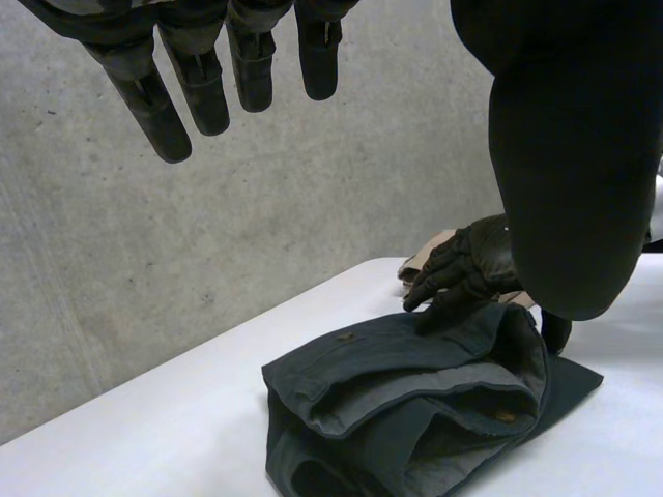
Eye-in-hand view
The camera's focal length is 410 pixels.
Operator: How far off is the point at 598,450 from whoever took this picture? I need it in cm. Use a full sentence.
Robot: The point at 598,450 is at a depth of 29.2 cm.
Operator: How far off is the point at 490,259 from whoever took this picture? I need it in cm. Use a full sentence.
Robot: The point at 490,259 is at a depth of 36.5 cm.
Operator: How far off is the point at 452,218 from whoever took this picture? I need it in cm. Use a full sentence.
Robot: The point at 452,218 is at a depth of 128.6 cm.
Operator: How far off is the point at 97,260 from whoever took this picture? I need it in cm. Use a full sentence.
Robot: The point at 97,260 is at a depth of 63.0 cm.
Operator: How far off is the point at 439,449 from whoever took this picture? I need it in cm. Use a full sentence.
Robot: The point at 439,449 is at a depth of 30.3 cm.
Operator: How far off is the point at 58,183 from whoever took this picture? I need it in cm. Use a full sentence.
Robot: The point at 58,183 is at a depth of 59.7 cm.
